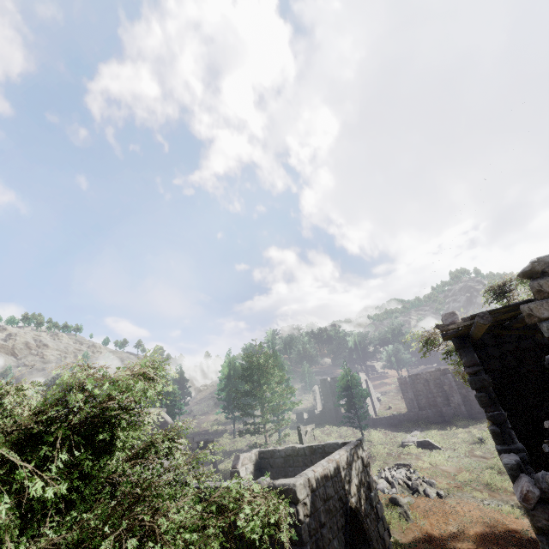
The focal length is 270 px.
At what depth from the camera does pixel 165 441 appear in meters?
6.21

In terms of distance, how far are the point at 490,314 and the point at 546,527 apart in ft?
12.7

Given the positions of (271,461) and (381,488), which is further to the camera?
(381,488)

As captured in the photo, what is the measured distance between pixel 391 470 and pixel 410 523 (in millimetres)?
7217

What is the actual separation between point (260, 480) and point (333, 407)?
115 feet

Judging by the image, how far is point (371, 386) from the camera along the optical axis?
152ft

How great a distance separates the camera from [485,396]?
808cm

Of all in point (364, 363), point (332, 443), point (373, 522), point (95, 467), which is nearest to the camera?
point (95, 467)

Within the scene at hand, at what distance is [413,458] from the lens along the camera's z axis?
2297cm

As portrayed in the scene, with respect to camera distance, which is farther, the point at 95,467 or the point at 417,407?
the point at 417,407

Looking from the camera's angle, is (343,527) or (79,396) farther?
(343,527)

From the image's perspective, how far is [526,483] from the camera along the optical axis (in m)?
4.95

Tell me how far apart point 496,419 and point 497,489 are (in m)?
15.7

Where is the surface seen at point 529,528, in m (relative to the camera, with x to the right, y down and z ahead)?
(12.07, 12.03, 12.98)

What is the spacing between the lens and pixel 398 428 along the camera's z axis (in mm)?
33969

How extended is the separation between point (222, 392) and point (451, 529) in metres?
31.5

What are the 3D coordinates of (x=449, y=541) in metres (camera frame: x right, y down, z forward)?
(7.98, 12.22, 12.55)

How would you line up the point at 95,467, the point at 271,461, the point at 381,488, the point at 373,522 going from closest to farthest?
1. the point at 95,467
2. the point at 373,522
3. the point at 271,461
4. the point at 381,488

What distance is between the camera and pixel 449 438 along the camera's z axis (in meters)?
27.9

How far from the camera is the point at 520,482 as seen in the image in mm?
5203

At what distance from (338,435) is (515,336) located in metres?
28.2

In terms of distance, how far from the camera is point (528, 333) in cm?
798

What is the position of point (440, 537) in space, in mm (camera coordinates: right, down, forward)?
(7790, 12339, 12883)
